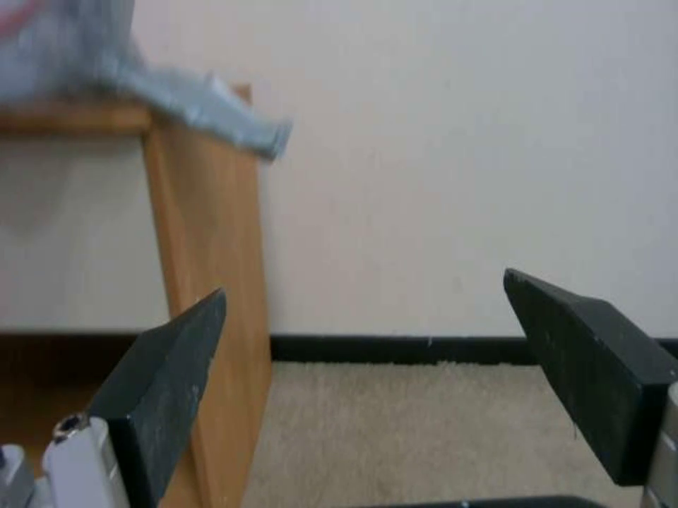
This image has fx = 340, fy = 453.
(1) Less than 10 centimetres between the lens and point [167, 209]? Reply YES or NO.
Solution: NO
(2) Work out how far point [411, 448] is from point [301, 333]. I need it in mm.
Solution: 289 millimetres
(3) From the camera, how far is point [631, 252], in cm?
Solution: 68.8 centimetres
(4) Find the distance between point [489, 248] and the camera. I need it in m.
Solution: 0.691 metres
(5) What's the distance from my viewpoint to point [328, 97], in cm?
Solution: 60.4 centimetres
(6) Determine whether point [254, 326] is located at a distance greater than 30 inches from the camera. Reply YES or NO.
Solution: NO
